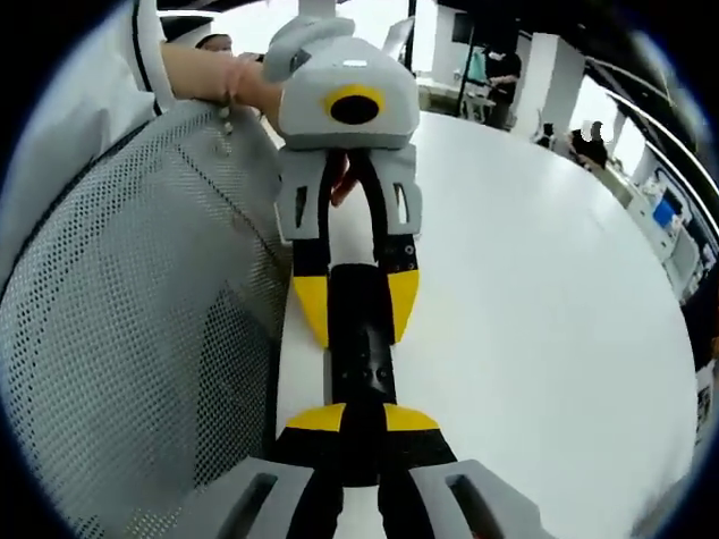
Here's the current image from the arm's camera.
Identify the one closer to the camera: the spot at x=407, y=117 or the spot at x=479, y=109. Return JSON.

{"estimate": "spot at x=407, y=117"}

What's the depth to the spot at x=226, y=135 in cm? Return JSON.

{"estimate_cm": 16.7}

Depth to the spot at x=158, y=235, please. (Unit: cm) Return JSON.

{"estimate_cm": 10.9}

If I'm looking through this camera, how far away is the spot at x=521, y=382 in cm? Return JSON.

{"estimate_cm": 13.6}

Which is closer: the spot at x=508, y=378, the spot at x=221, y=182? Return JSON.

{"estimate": "spot at x=508, y=378"}

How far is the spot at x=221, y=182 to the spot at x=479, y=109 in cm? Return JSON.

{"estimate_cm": 224.5}

